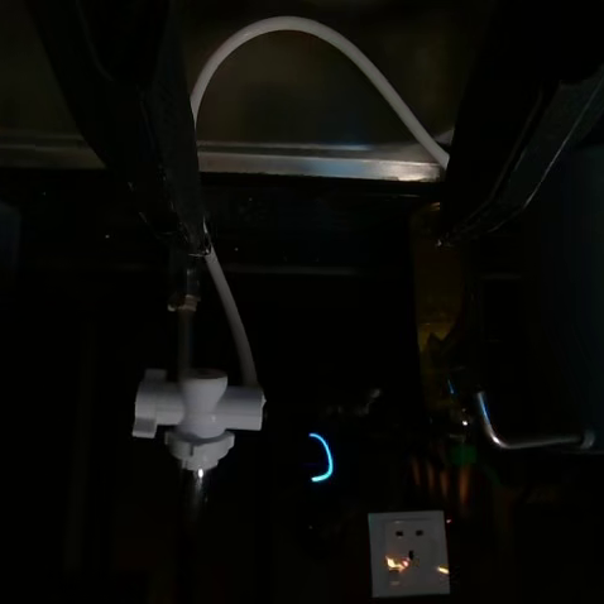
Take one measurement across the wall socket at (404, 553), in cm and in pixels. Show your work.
Real size ~ 8.1 cm
Edge pixels: (370, 555), (446, 551)
Size in the image = sqrt((446 - 370)**2 + (555 - 551)**2) = 76 px
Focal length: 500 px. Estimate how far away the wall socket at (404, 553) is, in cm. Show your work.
Depth = focal length * real size / size in the image = 500 * 8.1 / 76 = 53.3 cm
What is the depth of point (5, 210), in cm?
51.1
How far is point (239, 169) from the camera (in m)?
0.486
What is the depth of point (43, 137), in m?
0.460
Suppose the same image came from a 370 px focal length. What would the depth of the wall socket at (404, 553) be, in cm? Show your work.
Depth = focal length * real size / size in the image = 370 * 8.1 / 76 = 39.4 cm
